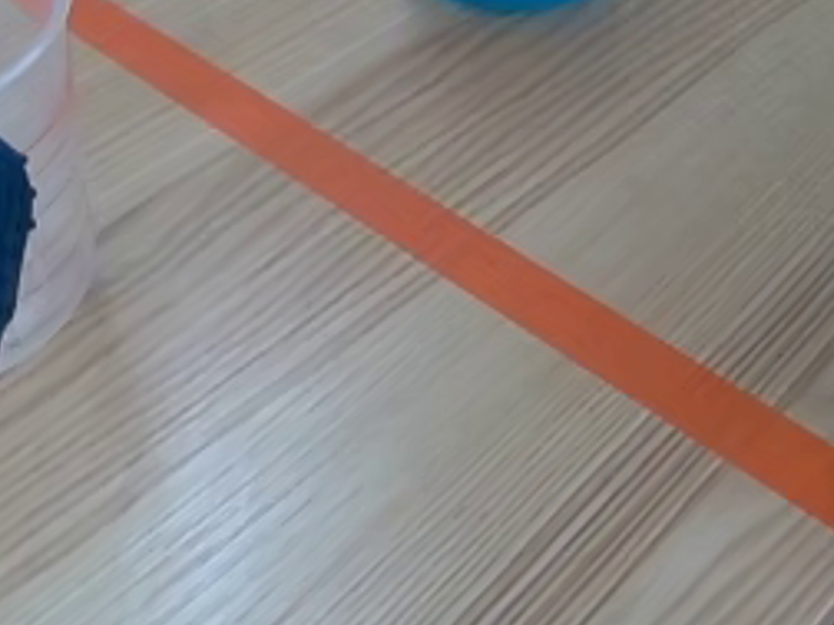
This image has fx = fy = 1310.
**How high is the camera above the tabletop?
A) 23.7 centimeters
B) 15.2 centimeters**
A

